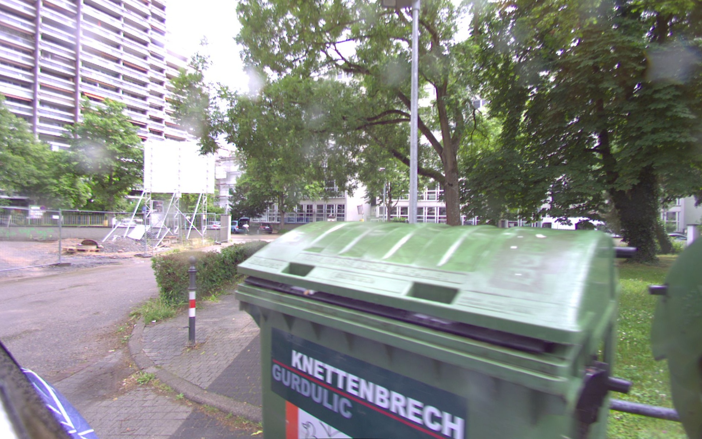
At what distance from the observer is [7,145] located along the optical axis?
3182cm

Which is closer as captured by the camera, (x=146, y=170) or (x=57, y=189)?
(x=146, y=170)

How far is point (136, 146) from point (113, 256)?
15772 millimetres

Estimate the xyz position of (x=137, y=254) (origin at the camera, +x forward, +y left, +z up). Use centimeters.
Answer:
(1879, 1072, -181)

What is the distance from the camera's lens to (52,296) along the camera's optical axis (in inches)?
313

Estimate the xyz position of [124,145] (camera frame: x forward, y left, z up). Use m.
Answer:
(29.16, 17.65, 5.65)

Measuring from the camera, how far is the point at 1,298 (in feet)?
25.0

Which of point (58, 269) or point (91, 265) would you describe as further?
point (91, 265)

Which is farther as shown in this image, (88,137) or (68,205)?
(68,205)

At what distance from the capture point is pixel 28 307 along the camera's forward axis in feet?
22.3

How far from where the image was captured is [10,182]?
30489 mm

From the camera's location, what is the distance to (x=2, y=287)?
9253 millimetres

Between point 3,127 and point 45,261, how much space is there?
81.4 feet

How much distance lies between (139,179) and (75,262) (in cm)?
1650

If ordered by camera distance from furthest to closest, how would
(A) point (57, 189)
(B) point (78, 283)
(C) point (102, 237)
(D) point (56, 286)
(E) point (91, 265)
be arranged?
(A) point (57, 189) > (C) point (102, 237) > (E) point (91, 265) > (B) point (78, 283) > (D) point (56, 286)

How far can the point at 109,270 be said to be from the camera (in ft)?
42.3

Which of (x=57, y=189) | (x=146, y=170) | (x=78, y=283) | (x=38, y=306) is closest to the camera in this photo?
(x=38, y=306)

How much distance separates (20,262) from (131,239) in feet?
23.5

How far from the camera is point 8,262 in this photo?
15050 mm

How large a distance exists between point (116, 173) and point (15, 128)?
47.3 ft

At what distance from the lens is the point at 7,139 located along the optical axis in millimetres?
32210

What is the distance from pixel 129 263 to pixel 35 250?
1128 cm

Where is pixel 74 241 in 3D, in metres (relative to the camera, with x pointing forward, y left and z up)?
(26.16, 19.47, -1.61)
